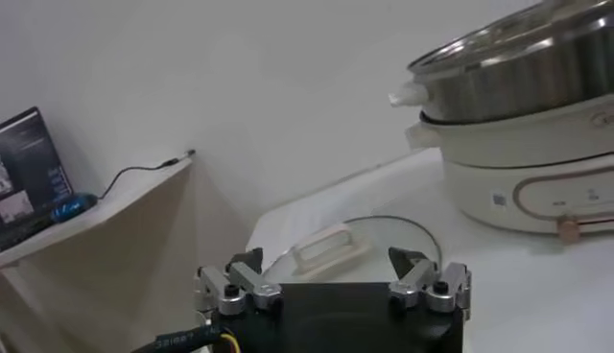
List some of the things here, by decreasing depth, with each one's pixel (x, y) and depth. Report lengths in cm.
- black laptop: [33, 177]; 75.3 cm
- glass pot lid: [355, 250]; 43.3 cm
- white electric cooker: [518, 109]; 29.7 cm
- stainless steel steamer pot: [552, 54]; 26.3 cm

